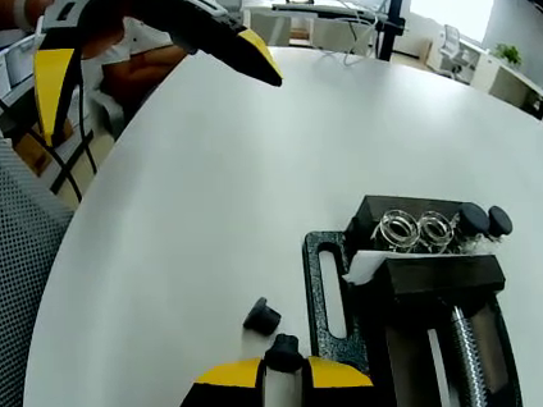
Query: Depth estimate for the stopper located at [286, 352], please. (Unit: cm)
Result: ~10.9 centimetres
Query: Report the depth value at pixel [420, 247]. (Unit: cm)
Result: ~11.5 centimetres
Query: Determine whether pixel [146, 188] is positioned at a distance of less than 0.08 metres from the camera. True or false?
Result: false
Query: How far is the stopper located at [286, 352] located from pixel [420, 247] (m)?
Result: ~0.080 metres
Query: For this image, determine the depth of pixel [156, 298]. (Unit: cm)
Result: ~13.4 centimetres
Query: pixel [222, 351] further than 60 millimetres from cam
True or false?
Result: true
